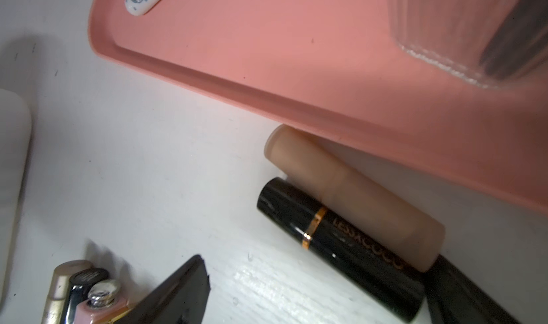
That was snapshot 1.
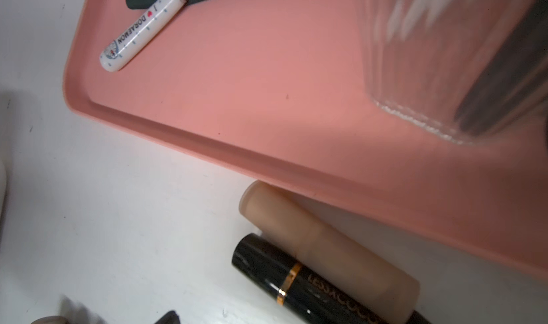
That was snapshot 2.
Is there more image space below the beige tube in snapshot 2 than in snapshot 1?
No
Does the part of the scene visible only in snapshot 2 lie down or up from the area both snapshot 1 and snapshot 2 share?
Up
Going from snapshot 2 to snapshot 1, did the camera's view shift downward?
Yes
